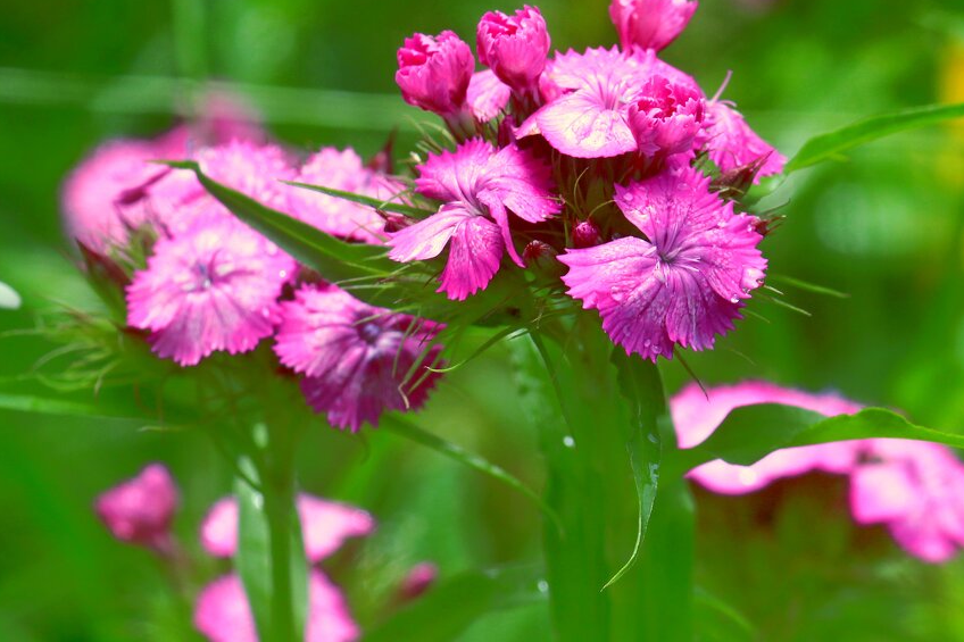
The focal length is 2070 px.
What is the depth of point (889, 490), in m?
0.290
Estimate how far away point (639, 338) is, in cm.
22.2
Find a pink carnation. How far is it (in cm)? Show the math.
Position in the image: (670, 267)
Opposite edges: (601, 322), (741, 213)
Span in pixels = √((741 - 601)² + (322 - 213)²) = 177 px
Physical span ≈ 1.9 cm
Depth = focal length × physical span / span in pixels = 2070 × 1.9 / 177 = 22.2 cm
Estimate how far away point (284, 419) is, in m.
0.266
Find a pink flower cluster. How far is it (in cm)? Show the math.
Position in the image: (588, 174)
Opposite edges: (400, 51), (757, 285)
Span in pixels = √((757 - 400)² + (285 - 51)²) = 427 px
Physical span ≈ 4.9 cm
Depth = focal length × physical span / span in pixels = 2070 × 4.9 / 427 = 23.8 cm
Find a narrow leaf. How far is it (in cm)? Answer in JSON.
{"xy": [884, 128], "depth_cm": 25.0}
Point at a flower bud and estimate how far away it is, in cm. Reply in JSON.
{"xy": [515, 47], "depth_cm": 23.6}
